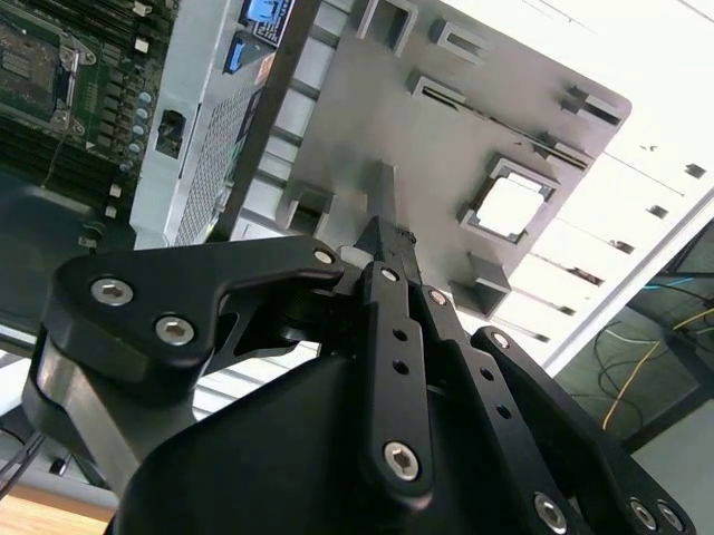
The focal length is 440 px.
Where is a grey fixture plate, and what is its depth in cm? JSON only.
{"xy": [442, 149], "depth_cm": 34.7}
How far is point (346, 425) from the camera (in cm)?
7.7
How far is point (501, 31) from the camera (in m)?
0.30
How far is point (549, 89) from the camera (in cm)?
32.1
